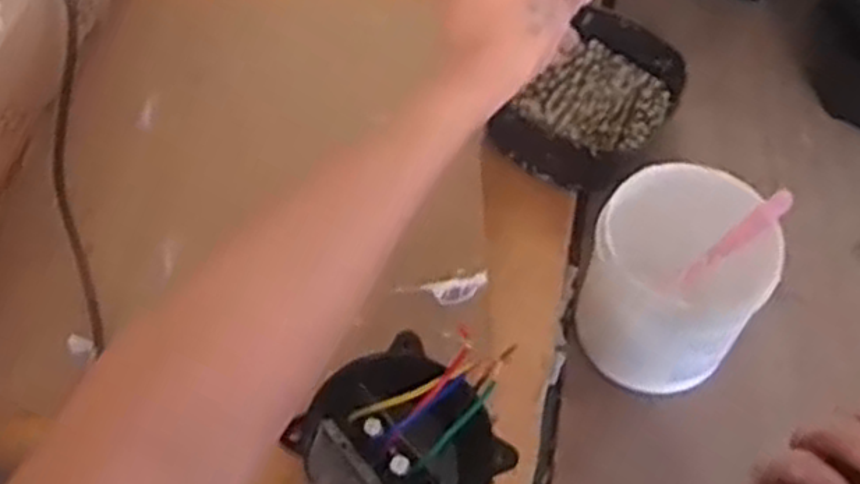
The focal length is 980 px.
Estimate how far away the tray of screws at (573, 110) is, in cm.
66.0
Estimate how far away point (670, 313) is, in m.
0.518
